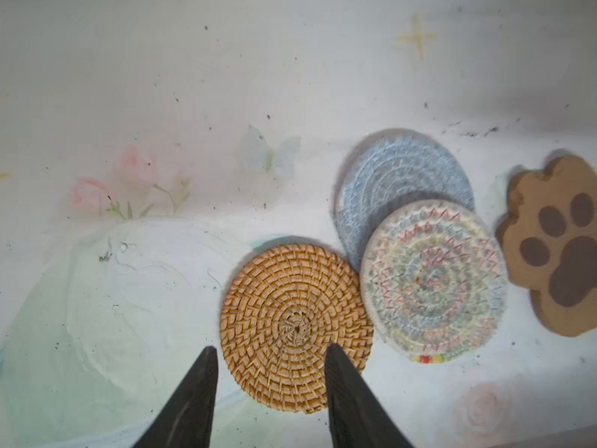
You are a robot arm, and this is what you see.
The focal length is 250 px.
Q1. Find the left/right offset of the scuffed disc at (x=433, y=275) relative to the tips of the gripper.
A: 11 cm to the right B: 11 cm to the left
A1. A

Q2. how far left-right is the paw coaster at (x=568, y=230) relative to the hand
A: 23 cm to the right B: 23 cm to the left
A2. A

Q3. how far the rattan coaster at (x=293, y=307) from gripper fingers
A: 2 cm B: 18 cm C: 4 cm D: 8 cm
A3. D

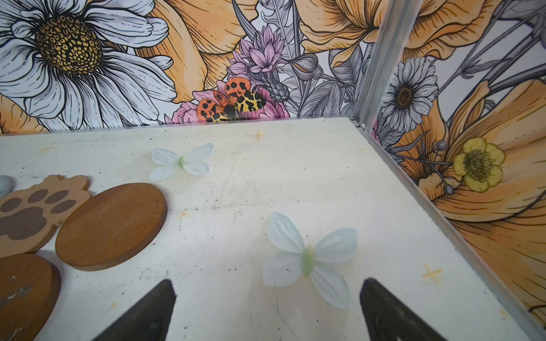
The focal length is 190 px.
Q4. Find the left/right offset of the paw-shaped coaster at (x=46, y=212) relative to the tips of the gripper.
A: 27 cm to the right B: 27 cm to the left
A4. B

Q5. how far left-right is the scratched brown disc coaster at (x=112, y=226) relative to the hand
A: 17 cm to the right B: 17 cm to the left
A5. B

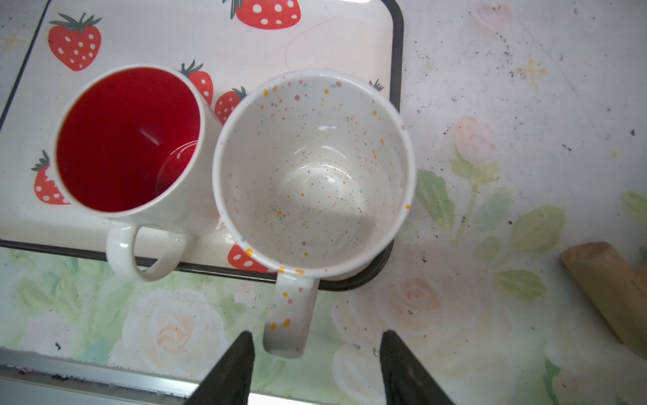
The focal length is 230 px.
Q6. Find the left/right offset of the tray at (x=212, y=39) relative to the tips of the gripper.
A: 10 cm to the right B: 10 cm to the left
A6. B

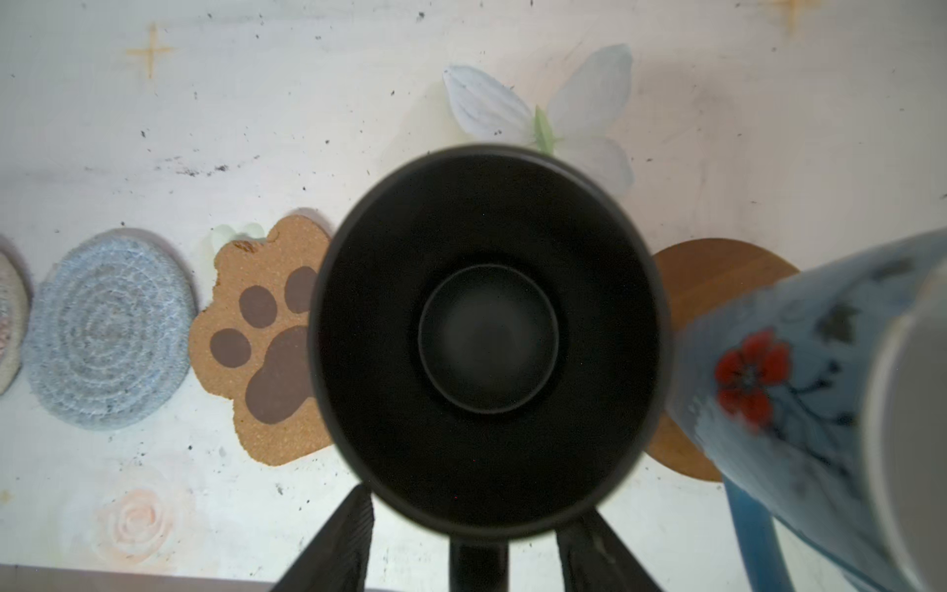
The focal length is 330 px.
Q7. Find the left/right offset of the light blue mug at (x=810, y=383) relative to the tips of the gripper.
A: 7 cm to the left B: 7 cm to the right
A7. B

